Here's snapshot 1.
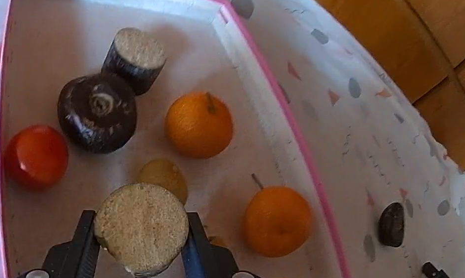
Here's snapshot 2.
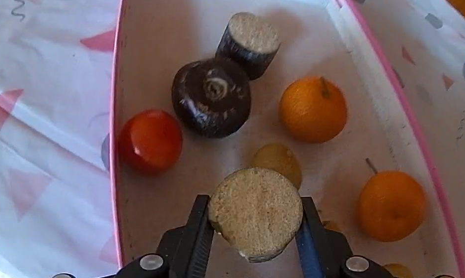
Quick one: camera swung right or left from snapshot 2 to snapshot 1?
right
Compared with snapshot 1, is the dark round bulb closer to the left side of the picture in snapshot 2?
no
